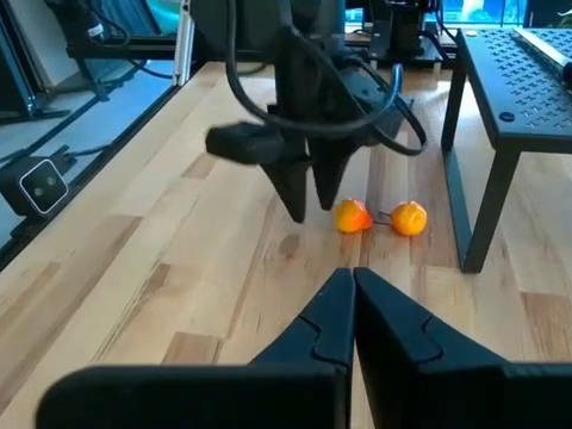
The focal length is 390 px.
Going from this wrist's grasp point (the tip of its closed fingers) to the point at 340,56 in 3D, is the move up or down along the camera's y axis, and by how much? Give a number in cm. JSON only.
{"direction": "up", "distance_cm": 13.8}

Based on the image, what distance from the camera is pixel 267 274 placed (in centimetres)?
33.4

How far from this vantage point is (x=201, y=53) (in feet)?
2.35

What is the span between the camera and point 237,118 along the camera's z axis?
21.70 inches

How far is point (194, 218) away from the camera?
398 mm

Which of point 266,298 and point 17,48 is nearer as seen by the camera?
point 266,298

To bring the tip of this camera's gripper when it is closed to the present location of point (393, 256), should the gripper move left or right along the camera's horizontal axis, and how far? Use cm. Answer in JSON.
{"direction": "right", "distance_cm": 7.5}

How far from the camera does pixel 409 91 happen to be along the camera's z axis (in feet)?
1.90

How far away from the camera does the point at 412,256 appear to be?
334mm

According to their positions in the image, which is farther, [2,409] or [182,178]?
[182,178]

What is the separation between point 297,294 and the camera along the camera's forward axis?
0.32m

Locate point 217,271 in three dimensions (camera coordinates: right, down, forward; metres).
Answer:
(-0.058, 0.049, 0.343)

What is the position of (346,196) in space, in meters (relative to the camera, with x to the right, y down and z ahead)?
(0.064, -0.019, 0.404)

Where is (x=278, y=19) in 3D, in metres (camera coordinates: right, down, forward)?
(-0.004, -0.114, 0.227)

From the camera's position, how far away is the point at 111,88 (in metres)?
2.77

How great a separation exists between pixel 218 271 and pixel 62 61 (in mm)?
3121

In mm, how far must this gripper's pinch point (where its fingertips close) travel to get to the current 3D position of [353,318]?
33

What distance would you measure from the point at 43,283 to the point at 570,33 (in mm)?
529

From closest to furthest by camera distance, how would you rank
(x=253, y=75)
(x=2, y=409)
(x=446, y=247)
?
(x=2, y=409), (x=446, y=247), (x=253, y=75)

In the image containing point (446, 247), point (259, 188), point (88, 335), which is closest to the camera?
point (88, 335)

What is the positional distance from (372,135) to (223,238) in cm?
17.2

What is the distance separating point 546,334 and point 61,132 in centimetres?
260.7

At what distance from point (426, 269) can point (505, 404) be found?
30.6cm

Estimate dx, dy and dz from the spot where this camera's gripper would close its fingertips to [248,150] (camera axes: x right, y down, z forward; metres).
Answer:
(-0.045, -0.061, 0.152)

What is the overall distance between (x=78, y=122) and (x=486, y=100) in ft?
8.54

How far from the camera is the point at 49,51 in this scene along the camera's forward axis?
271.6 cm

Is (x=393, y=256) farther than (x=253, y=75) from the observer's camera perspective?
No
